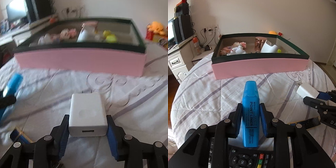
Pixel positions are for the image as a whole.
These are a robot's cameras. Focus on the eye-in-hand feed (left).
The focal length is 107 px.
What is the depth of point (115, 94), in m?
0.148
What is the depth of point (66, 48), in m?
0.164
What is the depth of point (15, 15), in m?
0.965
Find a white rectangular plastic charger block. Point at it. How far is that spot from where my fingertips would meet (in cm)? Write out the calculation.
Where the fingertips would meet: pixel (87, 120), depth ≈ 12.9 cm
White rectangular plastic charger block: pixel (86, 113), depth ≈ 10.5 cm
Forward = object depth − fingertip depth = 10.5 − 12.9 = -2.4 cm
Right of the fingertips ≈ -0.1 cm
Down from the fingertips ≈ -1.4 cm
Distance = √(forward² + right² + down²) = √((-2.4)² + (-0.1)² + (-1.4)²) = 2.8 cm
